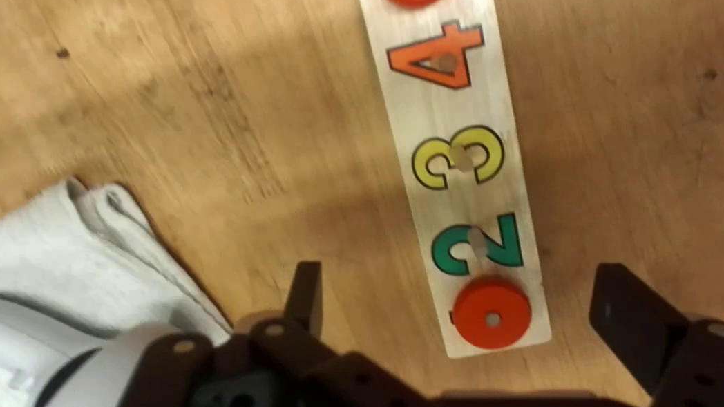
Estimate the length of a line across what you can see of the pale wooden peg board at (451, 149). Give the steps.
True span ≈ 5.6 cm
Edges: (399, 160), (518, 137)
Apparent span = √((518 − 399)² + (160 − 137)²) = 121 px
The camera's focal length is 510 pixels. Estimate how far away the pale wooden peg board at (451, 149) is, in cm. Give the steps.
Depth = focal length × true span / apparent span = 510 × 5.6 / 121 = 23.6 cm
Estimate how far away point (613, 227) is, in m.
0.24
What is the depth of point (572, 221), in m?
0.25
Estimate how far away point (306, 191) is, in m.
0.25
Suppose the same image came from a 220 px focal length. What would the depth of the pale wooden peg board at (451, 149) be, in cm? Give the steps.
Depth = focal length × true span / apparent span = 220 × 5.6 / 121 = 10.2 cm
